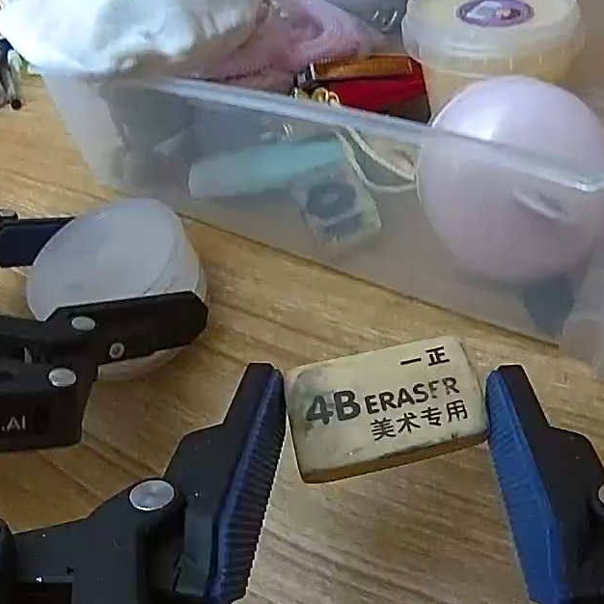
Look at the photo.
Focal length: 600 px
Input: If the gripper picked up the eraser, would it bring it closer to the camera or farther from the camera to place it at the container at pixel (473, 28)?
A. farther
B. closer
Output: A
Input: To land on the eraser, should the container at pixel (473, 28) move up or down on screen?
A. up
B. down
Output: B
